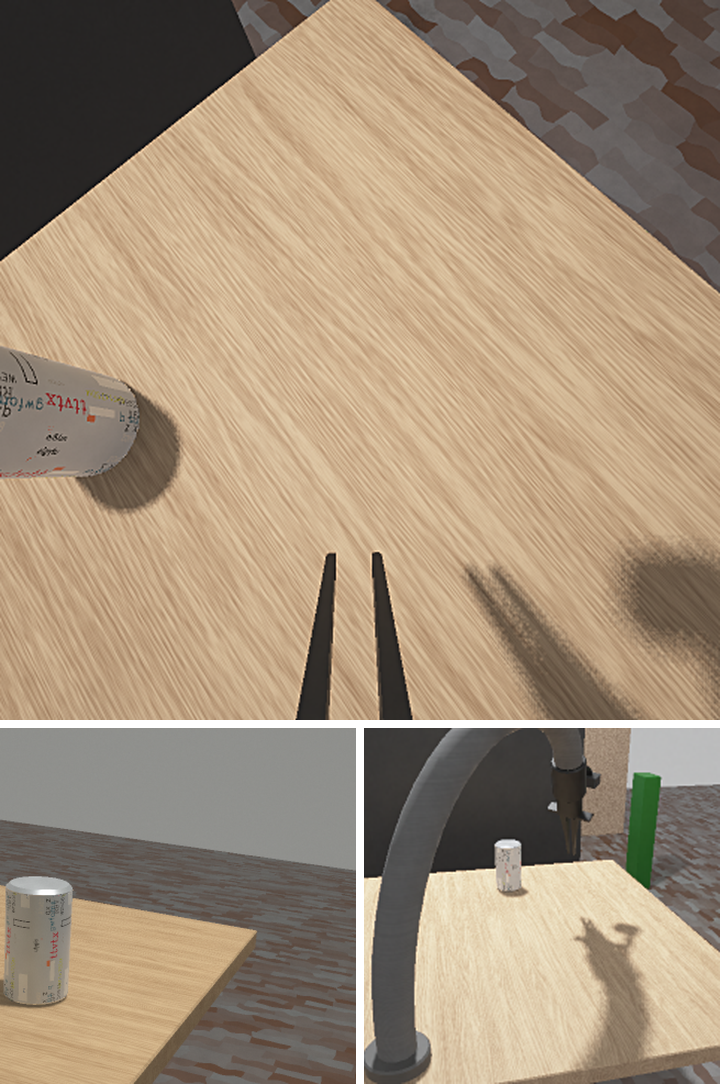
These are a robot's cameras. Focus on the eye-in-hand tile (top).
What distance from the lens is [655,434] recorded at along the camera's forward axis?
259 millimetres

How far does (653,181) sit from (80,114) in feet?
3.309

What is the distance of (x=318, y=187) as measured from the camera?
327 millimetres

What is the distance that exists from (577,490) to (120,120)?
2.557 ft

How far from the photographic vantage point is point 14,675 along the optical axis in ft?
0.932

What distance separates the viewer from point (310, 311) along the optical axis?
0.307 meters

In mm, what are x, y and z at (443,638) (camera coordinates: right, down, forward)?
(45, 151, 253)

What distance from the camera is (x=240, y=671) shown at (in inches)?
10.43

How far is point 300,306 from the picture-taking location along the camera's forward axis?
30.9 centimetres

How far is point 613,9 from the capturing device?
101.8 centimetres

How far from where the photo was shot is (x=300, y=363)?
0.985ft

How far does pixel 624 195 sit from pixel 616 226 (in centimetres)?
77.0

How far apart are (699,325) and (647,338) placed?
0.030 metres

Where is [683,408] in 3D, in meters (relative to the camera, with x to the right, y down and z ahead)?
(0.182, 0.027, 0.260)

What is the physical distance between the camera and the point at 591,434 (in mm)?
264

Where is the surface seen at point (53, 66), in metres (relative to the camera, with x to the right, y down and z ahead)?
(-0.386, -0.369, 0.593)
